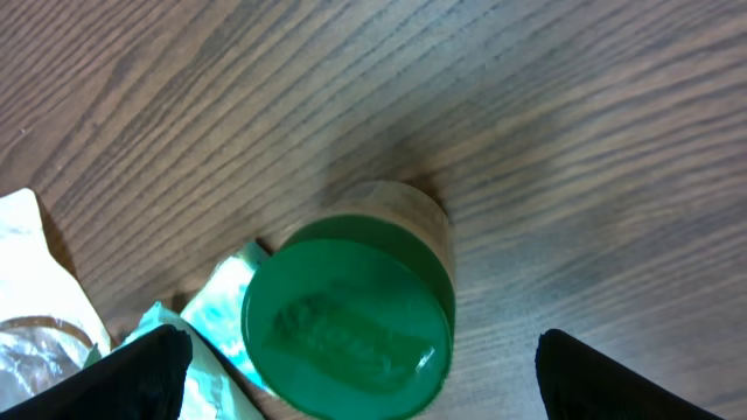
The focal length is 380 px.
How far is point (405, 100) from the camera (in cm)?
17.2
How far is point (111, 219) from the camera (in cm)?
22.3
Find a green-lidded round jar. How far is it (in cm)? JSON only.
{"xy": [348, 308], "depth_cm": 11.0}
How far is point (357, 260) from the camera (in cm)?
10.6
